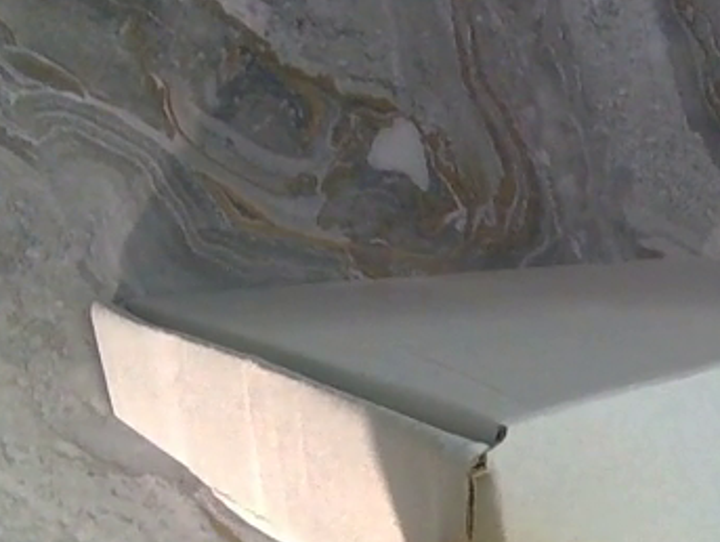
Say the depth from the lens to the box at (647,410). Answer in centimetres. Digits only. 10.6
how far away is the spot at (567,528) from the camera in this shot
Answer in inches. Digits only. 3.8
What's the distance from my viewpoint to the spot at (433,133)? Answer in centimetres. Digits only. 24.6
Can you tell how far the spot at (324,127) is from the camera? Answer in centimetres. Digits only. 22.7
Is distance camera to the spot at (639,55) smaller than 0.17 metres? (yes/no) no
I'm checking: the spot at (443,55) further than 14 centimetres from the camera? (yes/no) yes
